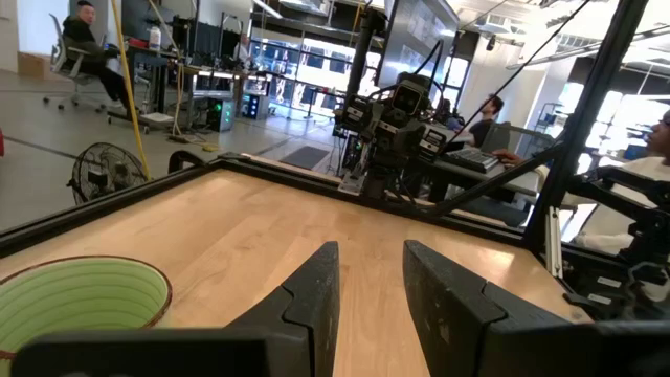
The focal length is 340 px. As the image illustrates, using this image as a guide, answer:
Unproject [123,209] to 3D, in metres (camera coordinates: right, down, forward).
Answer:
(-0.318, 0.026, 0.498)

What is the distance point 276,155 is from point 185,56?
1.672 meters

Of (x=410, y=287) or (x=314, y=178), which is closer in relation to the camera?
(x=410, y=287)

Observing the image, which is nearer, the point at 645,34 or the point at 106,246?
the point at 106,246

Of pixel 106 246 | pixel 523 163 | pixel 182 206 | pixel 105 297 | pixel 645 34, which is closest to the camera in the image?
pixel 105 297

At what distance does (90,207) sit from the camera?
1.481ft

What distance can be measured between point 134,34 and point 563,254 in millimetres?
5078

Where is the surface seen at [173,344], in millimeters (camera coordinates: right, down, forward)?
(-17, 16, 35)

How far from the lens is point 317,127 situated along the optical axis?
5092 mm

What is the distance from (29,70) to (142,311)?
6.682 metres

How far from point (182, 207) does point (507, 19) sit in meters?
5.364

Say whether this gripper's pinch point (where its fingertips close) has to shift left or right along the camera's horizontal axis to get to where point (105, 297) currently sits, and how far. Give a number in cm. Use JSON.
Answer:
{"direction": "left", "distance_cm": 16.3}

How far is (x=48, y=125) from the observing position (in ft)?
11.726

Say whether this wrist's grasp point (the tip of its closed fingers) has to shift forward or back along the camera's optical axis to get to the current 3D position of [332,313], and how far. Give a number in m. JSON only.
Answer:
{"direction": "back", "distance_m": 0.029}

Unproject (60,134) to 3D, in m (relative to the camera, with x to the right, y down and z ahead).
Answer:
(-2.793, -0.580, 3.378)

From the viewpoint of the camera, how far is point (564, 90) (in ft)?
14.982

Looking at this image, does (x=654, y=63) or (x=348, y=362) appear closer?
(x=348, y=362)

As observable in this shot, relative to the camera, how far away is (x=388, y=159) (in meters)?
0.743

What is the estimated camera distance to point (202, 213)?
54.7 cm

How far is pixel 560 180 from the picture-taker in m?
0.671

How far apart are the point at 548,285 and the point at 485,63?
4945 millimetres

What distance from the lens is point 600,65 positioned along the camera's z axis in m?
0.593

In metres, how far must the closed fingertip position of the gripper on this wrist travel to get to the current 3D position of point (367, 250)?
0.452

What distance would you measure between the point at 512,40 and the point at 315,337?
221.56 inches

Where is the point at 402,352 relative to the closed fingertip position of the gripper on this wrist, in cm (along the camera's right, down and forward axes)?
(5.7, 14.6, 23.8)

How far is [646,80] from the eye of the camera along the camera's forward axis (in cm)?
410.7

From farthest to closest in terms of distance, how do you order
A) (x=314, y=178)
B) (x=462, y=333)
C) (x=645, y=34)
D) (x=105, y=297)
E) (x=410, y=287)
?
(x=645, y=34) → (x=314, y=178) → (x=105, y=297) → (x=410, y=287) → (x=462, y=333)
